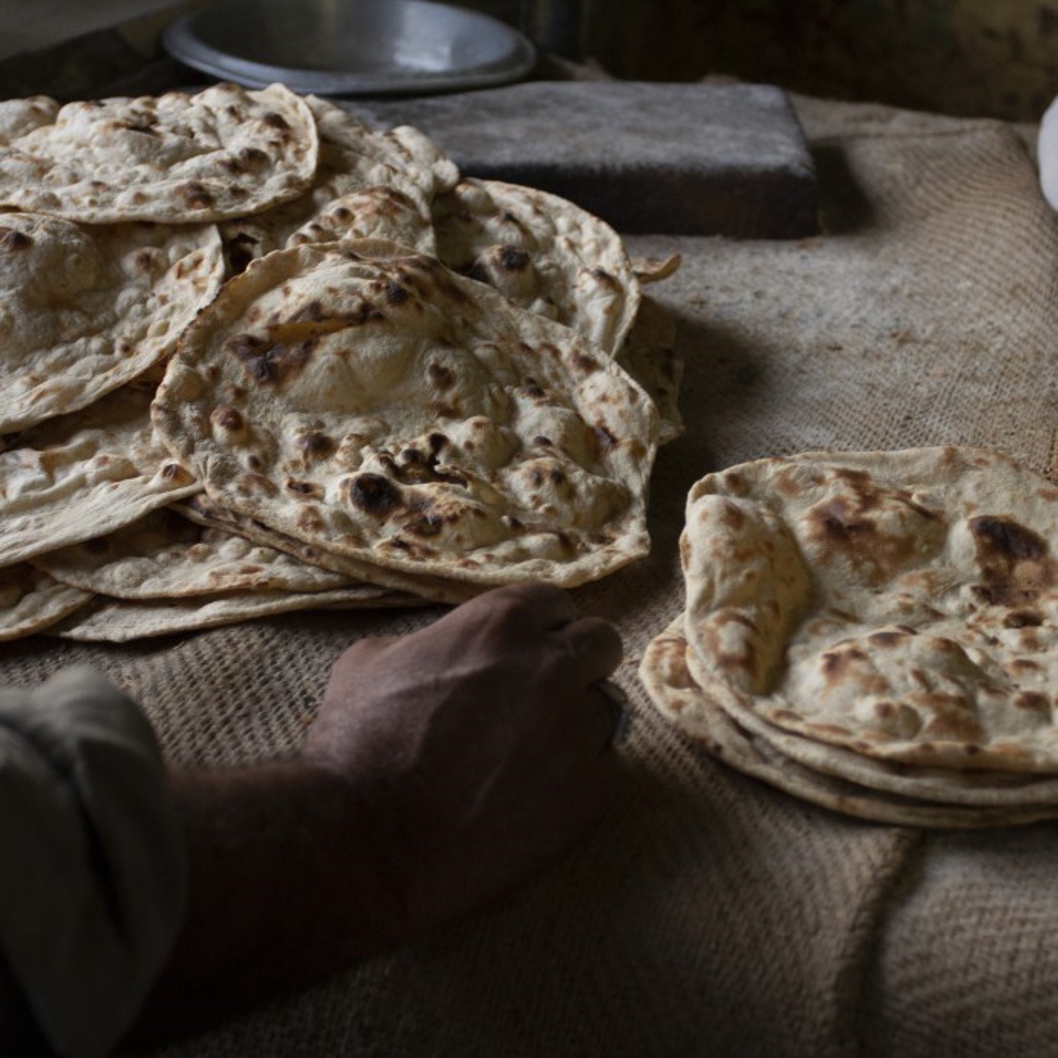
Question: Say the depth of the flatbread at [412, 418]. I need it in mm. A rough figure will do.
Answer: 995 mm

Question: Say the depth of the surface at [225, 155]. I need it in mm. A rough figure will do.
Answer: 1124 mm

Question: Say the depth of the surface at [189, 449]. I need it in mm. A rough figure will do.
Answer: 946 mm

Question: Say the depth of the surface at [17, 760]. I need it in mm. A rough figure will do.
Answer: 673 mm

Question: Say the depth of the surface at [519, 623]. I need it in mm. A rough figure will do.
Answer: 812 mm

Question: How far is it from the surface at [189, 449] over to the flatbread at [412, 418]? I need it in mm. A rough figure will do.
Answer: 112 mm

Question: What's the straight distance from the surface at [225, 155] over to the surface at [519, 623]? I need it in mm. A rough figure will do.
Answer: 425 mm

